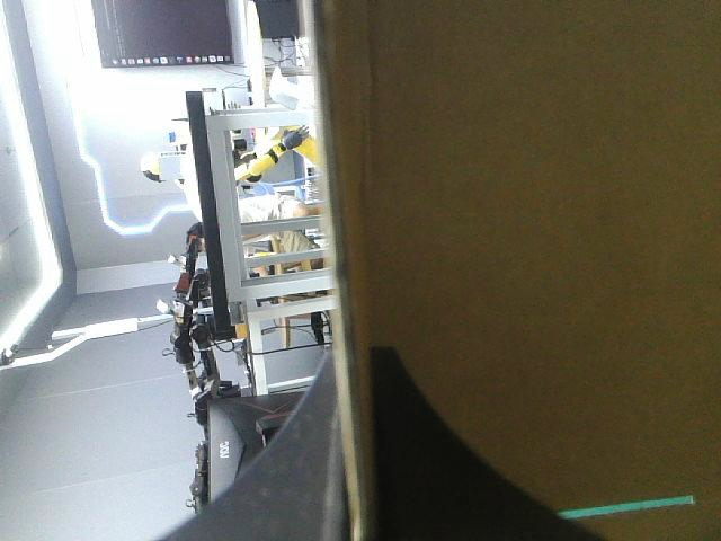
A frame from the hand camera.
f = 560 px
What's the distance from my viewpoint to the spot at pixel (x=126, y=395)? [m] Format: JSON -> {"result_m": 4.0}
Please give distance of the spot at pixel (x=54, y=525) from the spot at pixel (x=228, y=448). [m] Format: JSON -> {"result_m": 1.9}
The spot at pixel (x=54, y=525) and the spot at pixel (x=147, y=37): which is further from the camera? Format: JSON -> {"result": "spot at pixel (x=147, y=37)"}
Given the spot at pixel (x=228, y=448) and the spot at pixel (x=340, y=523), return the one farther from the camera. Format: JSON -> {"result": "spot at pixel (x=228, y=448)"}
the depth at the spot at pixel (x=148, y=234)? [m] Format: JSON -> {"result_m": 5.5}
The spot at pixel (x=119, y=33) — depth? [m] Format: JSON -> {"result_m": 4.9}
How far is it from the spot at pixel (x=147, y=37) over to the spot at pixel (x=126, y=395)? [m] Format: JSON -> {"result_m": 3.1}
